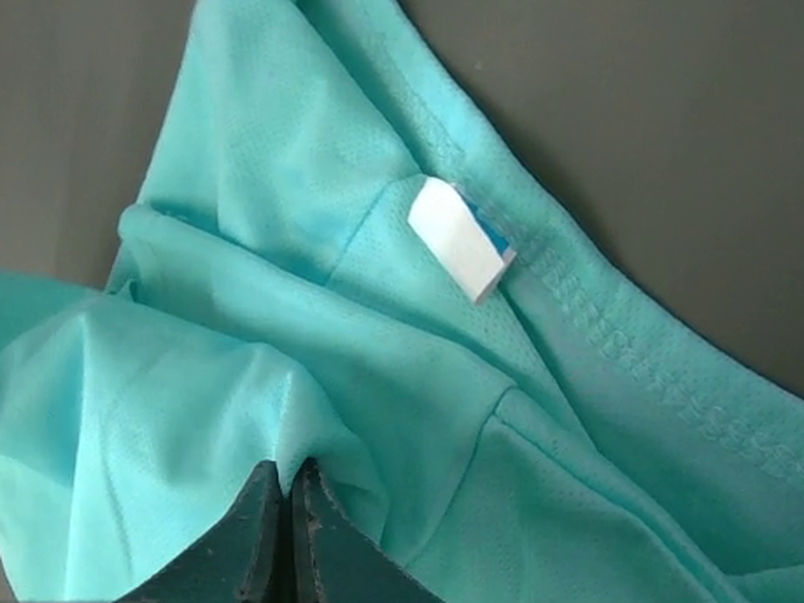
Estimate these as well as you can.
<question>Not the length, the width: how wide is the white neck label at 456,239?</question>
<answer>~1.1 cm</answer>
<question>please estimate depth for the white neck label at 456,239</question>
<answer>~13.8 cm</answer>
